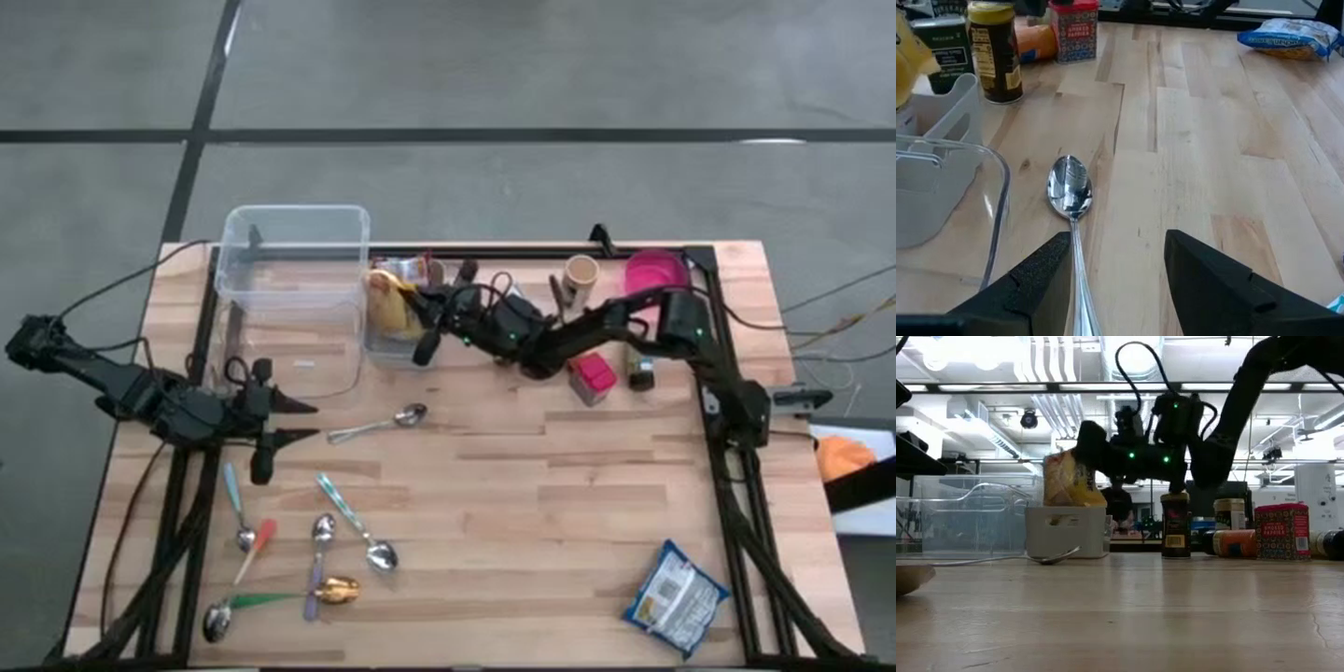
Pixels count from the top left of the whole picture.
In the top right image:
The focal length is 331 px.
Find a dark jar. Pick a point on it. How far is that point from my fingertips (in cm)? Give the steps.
Where the fingertips would meet: at (1119, 244), depth ~ 11.0 cm
Dark jar: at (993, 53), depth ~ 37.0 cm
Ahead = object depth - fingertip depth = 37.0 - 11.0 = 26.0 cm
Right of the fingertips ~ -11.7 cm
Down from the fingertips ~ -16.9 cm
Total distance = sqrt(ahead**2 + right**2 + down**2) = sqrt(26.0**2 + (-11.7)**2 + (-16.9)**2) = 33.1 cm
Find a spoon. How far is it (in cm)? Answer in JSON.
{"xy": [1070, 193], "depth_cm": 27.0}
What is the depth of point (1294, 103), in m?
0.425
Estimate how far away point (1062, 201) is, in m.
0.268
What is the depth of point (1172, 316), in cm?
21.0
